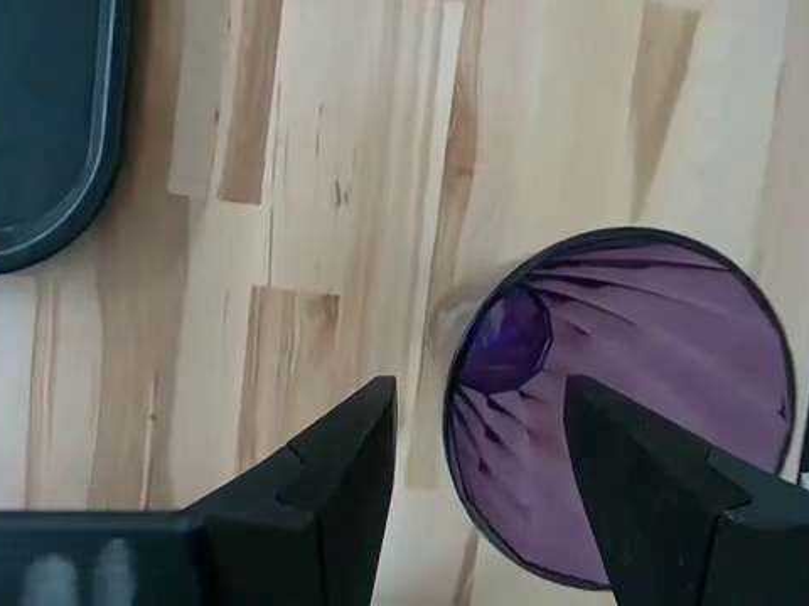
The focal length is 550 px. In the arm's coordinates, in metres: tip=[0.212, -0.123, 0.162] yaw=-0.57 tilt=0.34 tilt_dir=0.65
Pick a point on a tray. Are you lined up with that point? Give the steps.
Tray: at (9, 64)
Where the gripper would land: (417, 331)
Error right in the picture ≈ -0.195 m
Error up in the picture ≈ 0.129 m
Picture right, in the arm's axes = (cos(yaw), sin(yaw)) = (cos(-0.57), sin(-0.57)) = (0.842, -0.540)
Picture up, in the arm's axes = (-sin(yaw), cos(yaw)) = (0.540, 0.842)
Move = error right · picture right + error up · picture up = -0.195 · (0.842, -0.540) + 0.129 · (0.540, 0.842) = (-0.095, 0.214) m
New position = tip + move = (0.212, -0.123) + (-0.095, 0.214) = (0.117, 0.091) m
Distance to move = √((-0.095)² + 0.214²) = 0.234 m
Lined up (within 0.02 m)? 0.234 ≥ 0.02, so no
